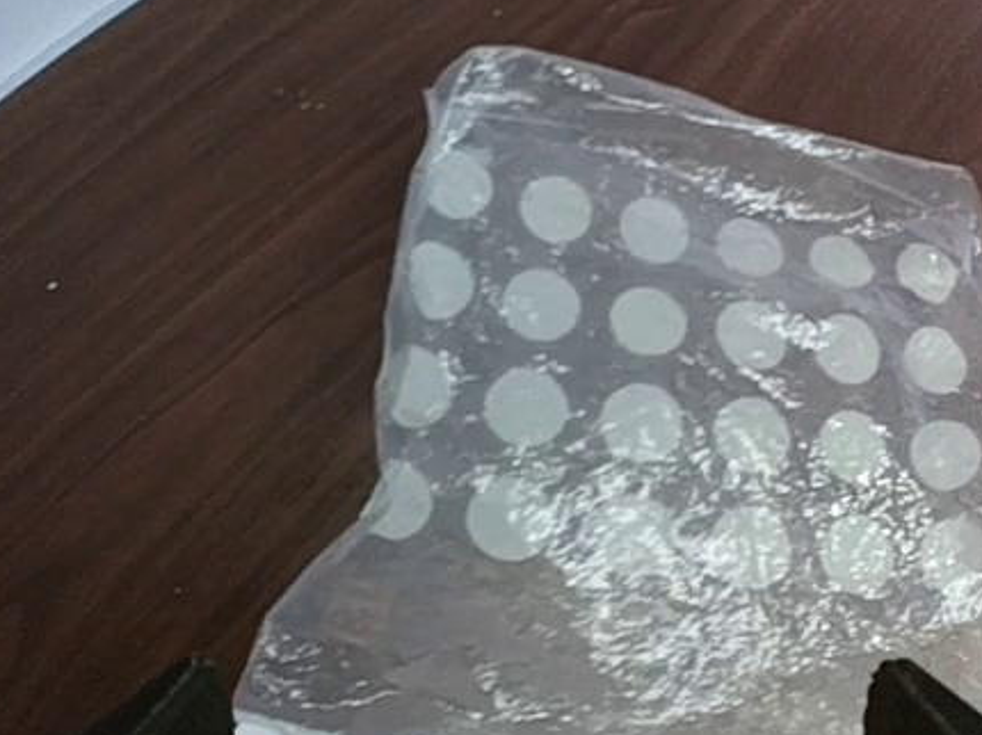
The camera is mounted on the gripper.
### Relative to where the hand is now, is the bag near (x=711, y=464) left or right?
right

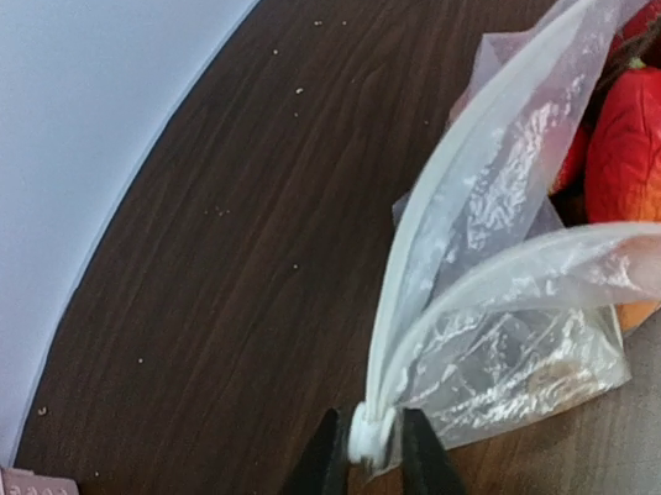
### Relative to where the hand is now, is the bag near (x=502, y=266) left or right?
right

